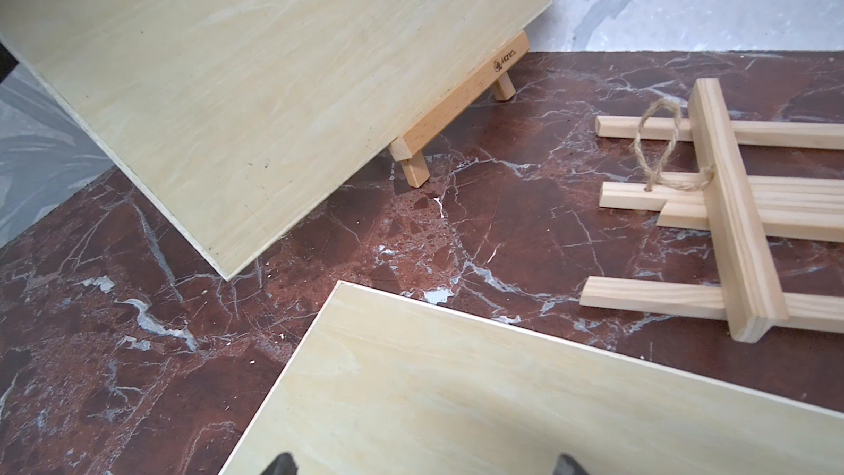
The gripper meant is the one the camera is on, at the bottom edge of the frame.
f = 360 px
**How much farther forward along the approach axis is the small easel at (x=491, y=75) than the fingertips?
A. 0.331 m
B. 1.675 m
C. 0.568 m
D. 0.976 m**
A

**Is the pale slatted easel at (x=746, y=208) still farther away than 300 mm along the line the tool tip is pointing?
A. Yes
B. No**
B

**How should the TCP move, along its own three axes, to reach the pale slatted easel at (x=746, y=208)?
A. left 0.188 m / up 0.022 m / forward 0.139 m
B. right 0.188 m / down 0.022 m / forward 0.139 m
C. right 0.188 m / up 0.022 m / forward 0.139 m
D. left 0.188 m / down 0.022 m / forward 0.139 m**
C

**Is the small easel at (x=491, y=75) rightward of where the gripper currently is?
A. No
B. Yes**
B

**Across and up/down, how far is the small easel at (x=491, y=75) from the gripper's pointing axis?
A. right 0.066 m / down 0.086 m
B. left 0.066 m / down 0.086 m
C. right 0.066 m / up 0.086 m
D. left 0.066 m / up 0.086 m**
C

